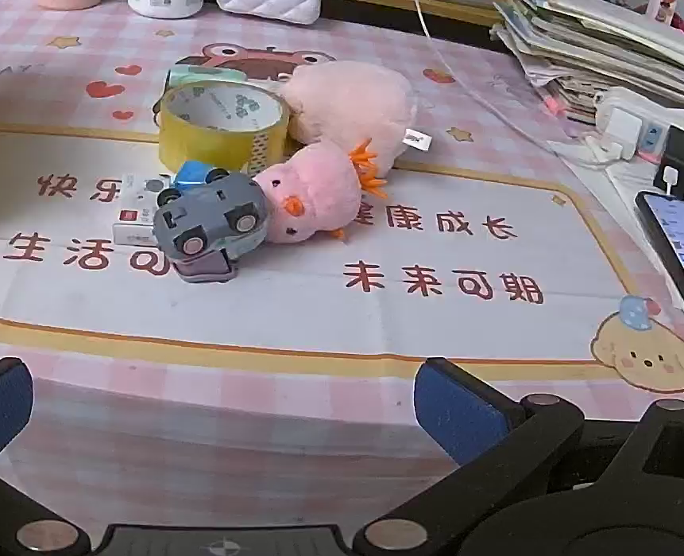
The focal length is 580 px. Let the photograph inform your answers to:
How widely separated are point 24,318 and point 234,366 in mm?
110

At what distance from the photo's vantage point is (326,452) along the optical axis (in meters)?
0.28

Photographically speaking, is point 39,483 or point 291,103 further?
point 291,103

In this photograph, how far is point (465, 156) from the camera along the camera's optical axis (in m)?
0.49

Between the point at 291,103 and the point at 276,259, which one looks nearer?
the point at 276,259

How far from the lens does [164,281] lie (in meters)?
0.31

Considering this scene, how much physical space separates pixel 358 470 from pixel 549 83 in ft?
1.72

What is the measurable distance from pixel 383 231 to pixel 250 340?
13.1cm

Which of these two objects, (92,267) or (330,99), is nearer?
(92,267)

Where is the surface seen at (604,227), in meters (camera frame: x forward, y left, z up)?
(0.460, -0.221, 0.037)

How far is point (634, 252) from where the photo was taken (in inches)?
17.44

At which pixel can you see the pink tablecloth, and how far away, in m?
(242, 378), 0.278 m

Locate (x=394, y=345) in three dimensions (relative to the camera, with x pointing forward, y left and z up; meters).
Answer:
(0.316, -0.028, -0.036)

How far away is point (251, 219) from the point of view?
0.980 feet

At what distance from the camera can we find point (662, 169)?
1.663 ft

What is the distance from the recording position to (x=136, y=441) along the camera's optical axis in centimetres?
26.9

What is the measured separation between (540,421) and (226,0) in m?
0.66

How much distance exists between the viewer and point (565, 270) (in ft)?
1.32
